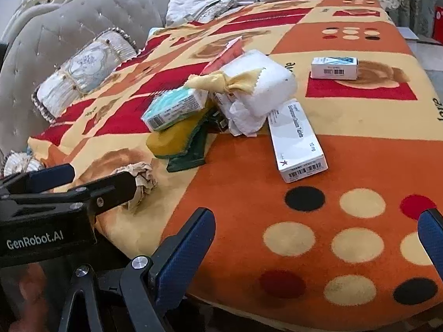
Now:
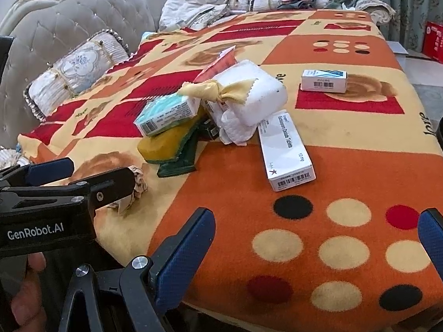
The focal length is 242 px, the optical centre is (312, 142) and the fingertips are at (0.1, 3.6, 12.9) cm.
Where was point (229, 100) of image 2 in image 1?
[237, 91]
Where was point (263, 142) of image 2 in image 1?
[273, 133]
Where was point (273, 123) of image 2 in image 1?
[284, 113]
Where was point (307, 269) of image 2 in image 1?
[320, 263]
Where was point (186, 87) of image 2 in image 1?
[192, 80]
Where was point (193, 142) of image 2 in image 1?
[202, 135]
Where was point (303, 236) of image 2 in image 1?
[316, 229]
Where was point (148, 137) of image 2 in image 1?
[156, 132]
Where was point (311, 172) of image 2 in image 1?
[323, 162]
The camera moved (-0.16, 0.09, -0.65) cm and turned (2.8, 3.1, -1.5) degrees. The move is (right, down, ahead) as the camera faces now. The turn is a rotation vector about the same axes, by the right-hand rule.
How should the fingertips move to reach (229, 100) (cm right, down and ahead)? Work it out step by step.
Same point in image 1: (237, 91)
Lens distortion: small
With the camera's turn undone = (237, 91) rotated by (-2.8, -3.1, 1.5) degrees = (224, 100)
Parallax in x = 224 - 229 = -5 px, too small to triangulate
Estimated depth ≈ 24.0 cm
Right of the camera ≈ -8.6 cm
Down from the camera ≈ -4.3 cm
Offset = (right, down, depth) - fingertips = (-8.6, -4.3, 24.0) - (0.1, 3.6, 12.9) = (-8.7, -7.9, 11.1) cm
Would the fingertips close on that exact spot? no
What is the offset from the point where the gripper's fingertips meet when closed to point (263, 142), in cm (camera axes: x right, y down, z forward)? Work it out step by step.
Same point in image 1: (273, 133)
Lens distortion: small
With the camera's turn undone = (273, 133) rotated by (-2.8, -3.1, 1.5) degrees = (260, 144)
Parallax in x = 260 - 263 = -3 px, too small to triangulate
Estimated depth ≈ 26.4 cm
Right of the camera = (x - centre x) * depth / focal length = (263 - 312) * 26.4 / 242 = -5.3 cm
Down from the camera = (y - centre y) * depth / focal length = (142 - 142) * 26.4 / 242 = 0.0 cm
Offset = (right, down, depth) - fingertips = (-5.3, 0.0, 26.4) - (0.1, 3.6, 12.9) = (-5.4, -3.6, 13.5) cm
Would the fingertips close on that exact spot? no
